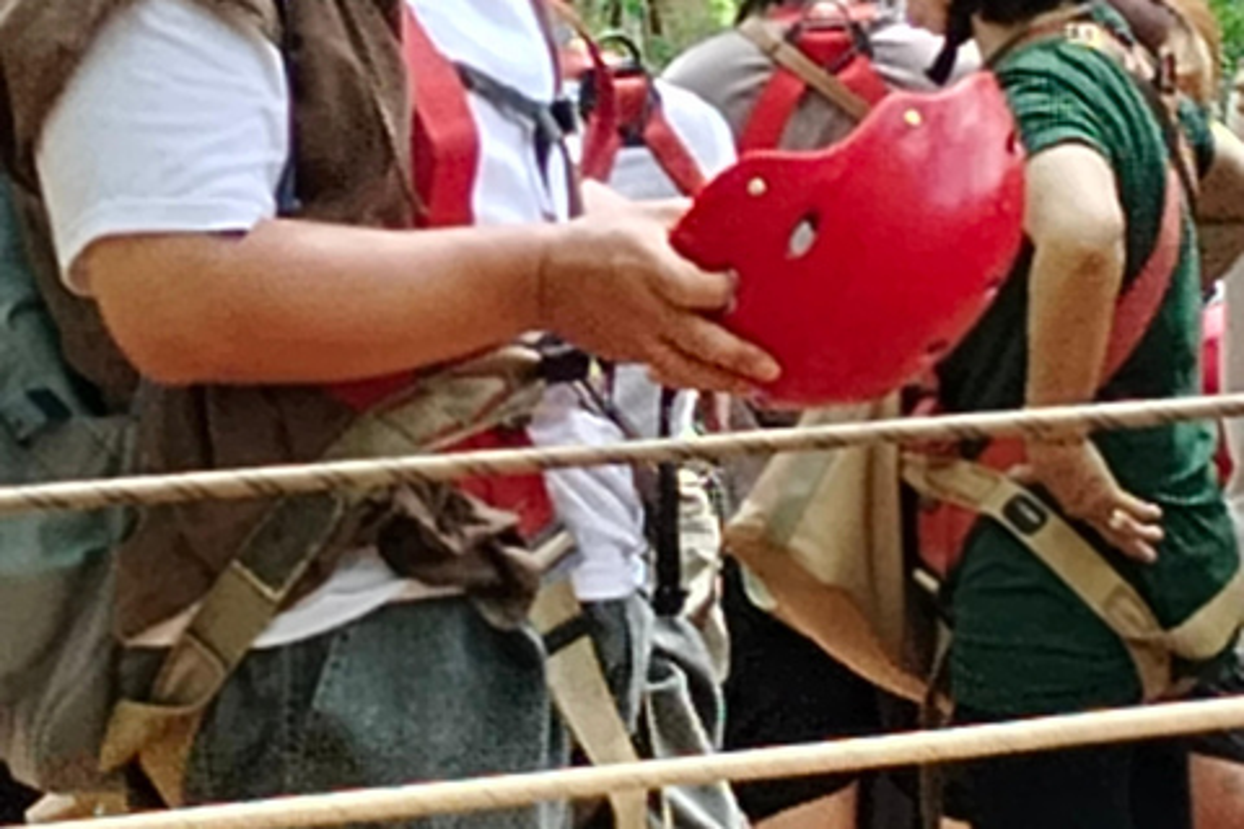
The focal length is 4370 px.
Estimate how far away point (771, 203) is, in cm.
284.2
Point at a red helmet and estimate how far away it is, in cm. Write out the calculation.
Pixel: (869, 242)
Edge pixels: (737, 332), (1017, 138)
Size in the image = sqrt((1017 - 737)^2 + (332 - 138)^2) = 341 px
Physical size ≈ 22.3 cm
Distance = focal length * physical size / size in the image = 4370 * 22.3 / 341 = 285.8 cm
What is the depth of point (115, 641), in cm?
295.1
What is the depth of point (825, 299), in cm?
285.5
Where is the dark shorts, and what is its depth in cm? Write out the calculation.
Pixel: (789, 700)
Edge pixels: (732, 563), (820, 796)
Size in the image = sqrt((820 - 732)^2 + (796 - 563)^2) = 249 px
Physical size ≈ 25.7 cm
Distance = focal length * physical size / size in the image = 4370 * 25.7 / 249 = 451.0 cm
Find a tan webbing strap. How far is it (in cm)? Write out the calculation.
Pixel: (294, 555)
Edge pixels: (107, 768), (506, 348)
Size in the image = sqrt((506 - 107)^2 + (768 - 348)^2) = 579 px
Physical size ≈ 38.7 cm
Distance = focal length * physical size / size in the image = 4370 * 38.7 / 579 = 292.1 cm
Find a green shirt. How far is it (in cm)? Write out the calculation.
Pixel: (1149, 465)
Edge pixels: (1071, 708), (1113, 60)
Size in the image = sqrt((1113 - 1071)^2 + (708 - 60)^2) = 649 px
Physical size ≈ 60.4 cm
Distance = focal length * physical size / size in the image = 4370 * 60.4 / 649 = 406.7 cm
